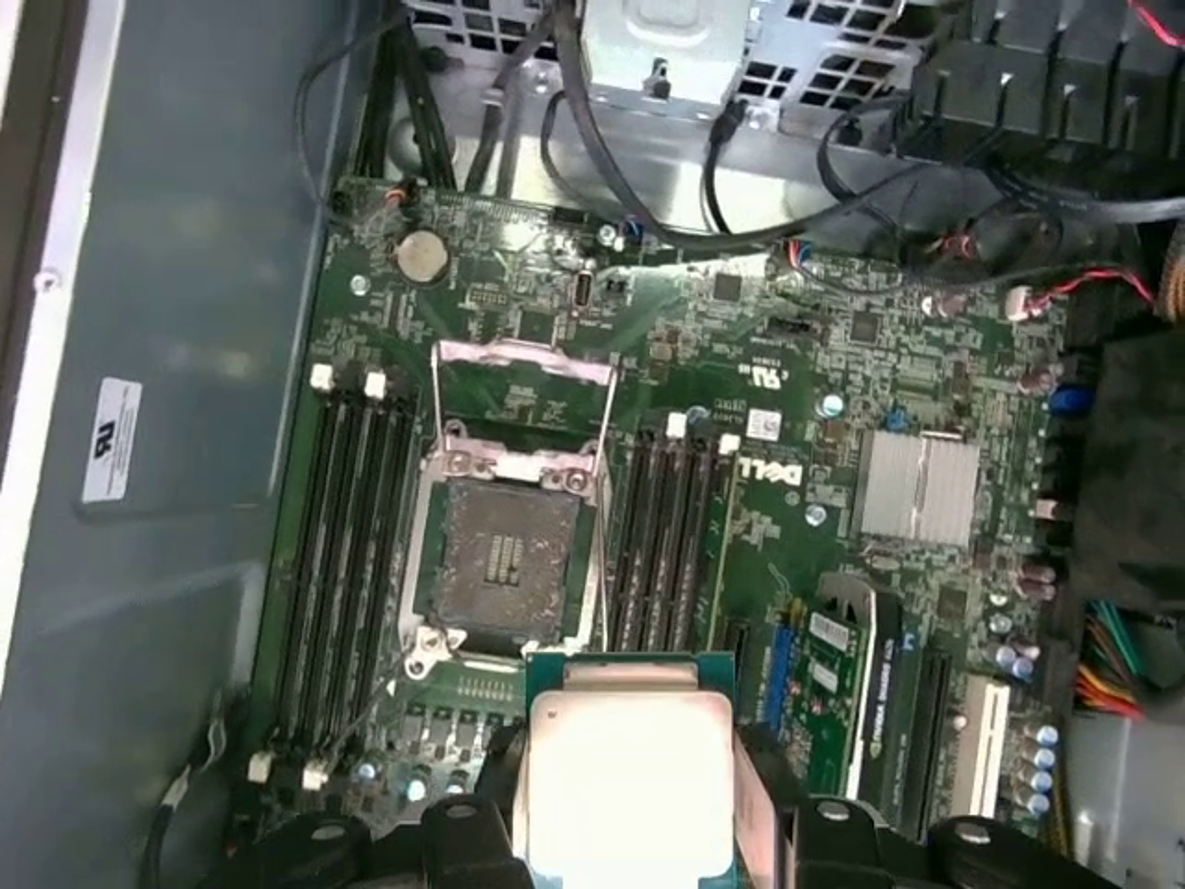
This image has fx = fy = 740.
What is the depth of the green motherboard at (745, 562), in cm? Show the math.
True span ~ 30.1 cm
Endpoints: (283, 501), (1027, 600)
Span in the image = sqrt((1027 - 283)**2 + (600 - 501)**2) = 751 px
Distance from the camera = focal length * true span / span in the image = 740 * 30.1 / 751 = 29.7 cm
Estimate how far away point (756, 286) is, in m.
0.298
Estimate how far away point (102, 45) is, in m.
0.143
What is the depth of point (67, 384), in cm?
15.9
